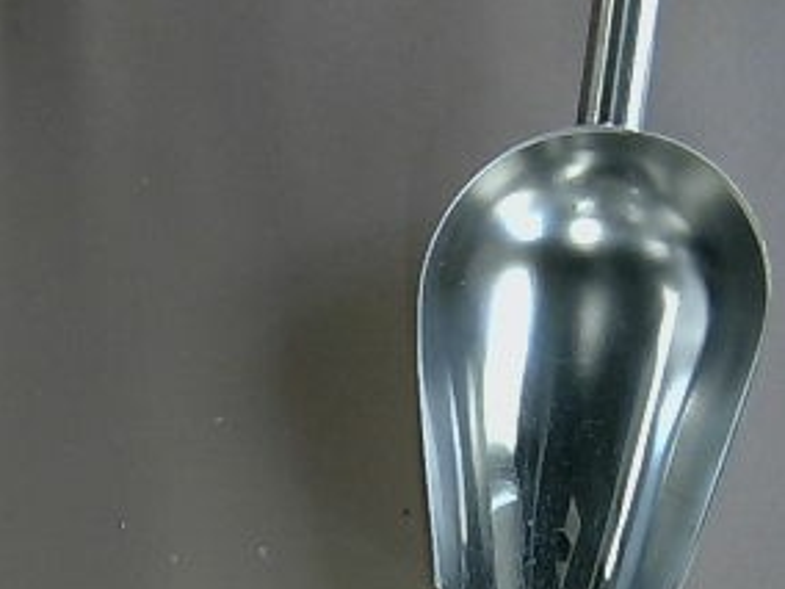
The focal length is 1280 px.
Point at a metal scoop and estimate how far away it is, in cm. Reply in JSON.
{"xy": [587, 391], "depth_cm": 36.7}
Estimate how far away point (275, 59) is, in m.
0.40
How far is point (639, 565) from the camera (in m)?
0.37
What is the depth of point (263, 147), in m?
0.40
